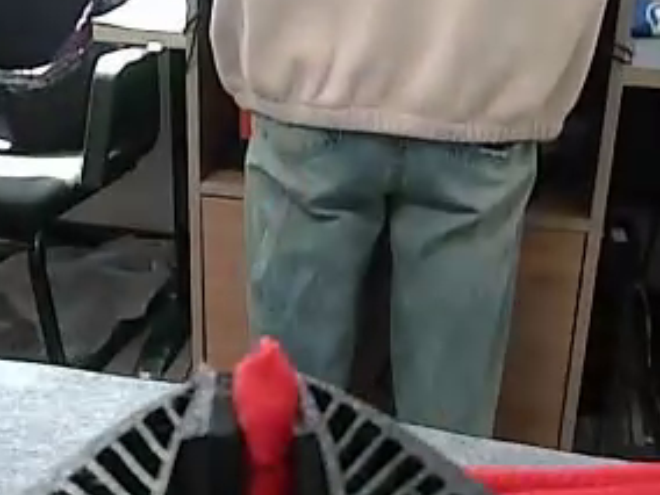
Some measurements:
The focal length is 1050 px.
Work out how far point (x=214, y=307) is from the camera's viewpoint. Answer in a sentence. Looking through the camera, point (x=214, y=307) is about 4.8 ft away.
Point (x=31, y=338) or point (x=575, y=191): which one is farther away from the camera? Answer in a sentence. Given point (x=31, y=338) and point (x=575, y=191), the farther one from the lens is point (x=31, y=338).
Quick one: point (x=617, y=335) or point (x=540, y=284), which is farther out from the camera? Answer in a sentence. Of point (x=540, y=284) and point (x=617, y=335), the camera is farther from point (x=617, y=335).
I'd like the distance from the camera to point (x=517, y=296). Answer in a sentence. Along the camera's viewing axis, point (x=517, y=296) is 4.5 ft out.
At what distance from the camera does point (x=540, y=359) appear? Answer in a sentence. From the look of it, point (x=540, y=359) is 4.6 ft from the camera.
